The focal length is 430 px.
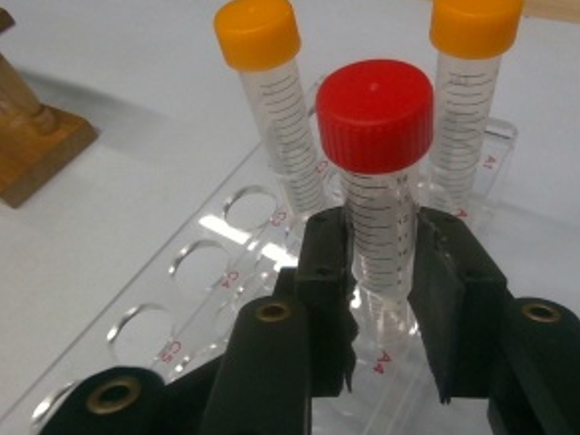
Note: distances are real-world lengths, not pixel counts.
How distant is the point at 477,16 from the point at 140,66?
304mm

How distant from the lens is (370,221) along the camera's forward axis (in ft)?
0.255

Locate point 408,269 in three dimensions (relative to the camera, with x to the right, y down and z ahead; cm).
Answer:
(2.6, 1.1, 9.2)

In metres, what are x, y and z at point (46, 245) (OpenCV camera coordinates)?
(-0.129, 0.015, 0.247)

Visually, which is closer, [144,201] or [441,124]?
[441,124]

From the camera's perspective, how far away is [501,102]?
24.4 cm

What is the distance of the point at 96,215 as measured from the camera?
253mm

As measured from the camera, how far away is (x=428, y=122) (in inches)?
2.39

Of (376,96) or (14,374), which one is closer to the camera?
(376,96)

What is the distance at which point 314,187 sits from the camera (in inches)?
5.73

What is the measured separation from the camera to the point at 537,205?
196 mm

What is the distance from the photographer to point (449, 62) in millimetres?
105

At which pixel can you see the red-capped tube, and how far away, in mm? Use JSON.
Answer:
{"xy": [378, 197], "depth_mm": 71}

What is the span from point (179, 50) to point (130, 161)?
12.0 centimetres

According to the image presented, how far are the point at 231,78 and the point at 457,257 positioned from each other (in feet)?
0.884

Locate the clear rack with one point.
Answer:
(167, 328)

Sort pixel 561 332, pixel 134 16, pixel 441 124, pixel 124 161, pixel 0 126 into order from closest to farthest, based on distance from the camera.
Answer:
1. pixel 561 332
2. pixel 441 124
3. pixel 124 161
4. pixel 0 126
5. pixel 134 16

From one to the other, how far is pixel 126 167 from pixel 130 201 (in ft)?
0.096

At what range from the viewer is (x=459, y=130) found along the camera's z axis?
10.6cm
